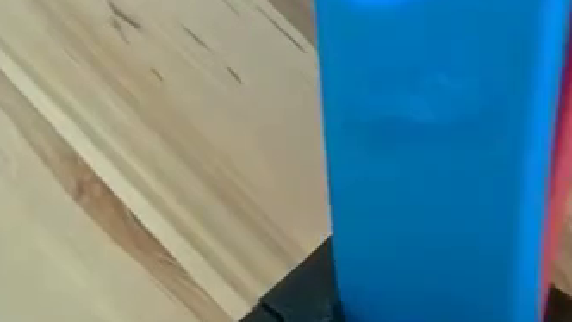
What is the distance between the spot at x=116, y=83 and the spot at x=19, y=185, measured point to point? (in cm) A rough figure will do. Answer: 6
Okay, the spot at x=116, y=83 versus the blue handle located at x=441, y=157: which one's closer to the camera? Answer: blue handle located at x=441, y=157
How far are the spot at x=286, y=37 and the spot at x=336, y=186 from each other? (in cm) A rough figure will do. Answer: 9
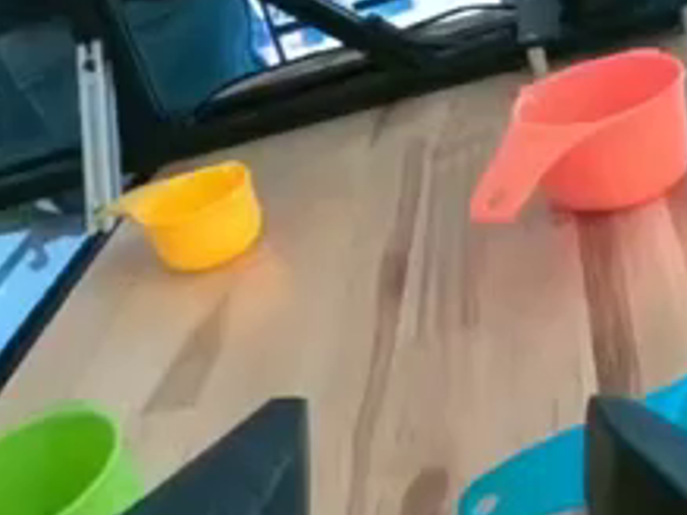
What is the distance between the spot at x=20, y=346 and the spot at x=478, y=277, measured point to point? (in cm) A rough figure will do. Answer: 28
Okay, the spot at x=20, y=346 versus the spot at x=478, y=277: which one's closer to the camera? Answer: spot at x=478, y=277
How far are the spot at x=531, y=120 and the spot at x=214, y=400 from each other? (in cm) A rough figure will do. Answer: 21
